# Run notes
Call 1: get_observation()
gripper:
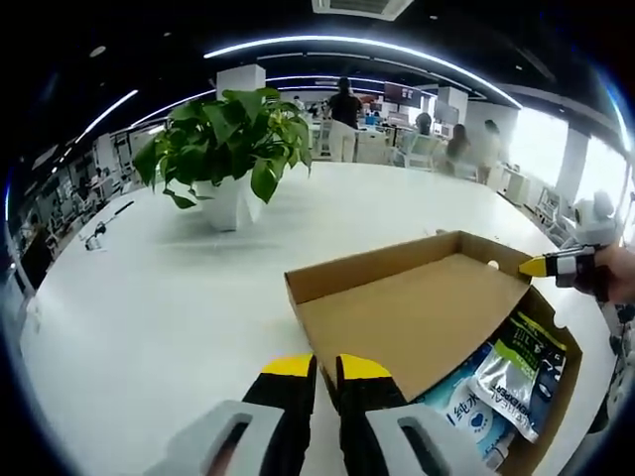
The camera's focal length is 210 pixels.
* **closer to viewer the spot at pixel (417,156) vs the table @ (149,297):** The table @ (149,297)
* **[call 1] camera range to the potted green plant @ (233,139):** 0.264 m
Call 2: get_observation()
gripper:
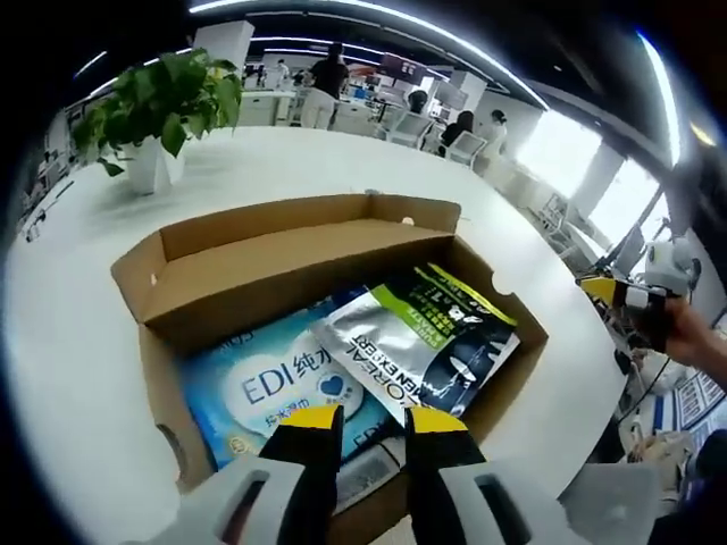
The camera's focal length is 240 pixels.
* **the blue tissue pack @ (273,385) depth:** 0.146 m
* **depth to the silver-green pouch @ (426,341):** 0.176 m
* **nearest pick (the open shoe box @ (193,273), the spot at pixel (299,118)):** The open shoe box @ (193,273)
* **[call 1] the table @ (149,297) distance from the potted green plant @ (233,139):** 0.307 m
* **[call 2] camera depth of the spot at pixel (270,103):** 1.899 m
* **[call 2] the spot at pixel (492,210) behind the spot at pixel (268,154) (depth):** 0.178 m
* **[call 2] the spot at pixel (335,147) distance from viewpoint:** 0.633 m
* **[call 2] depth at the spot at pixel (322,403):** 0.148 m
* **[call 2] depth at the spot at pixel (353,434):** 0.144 m
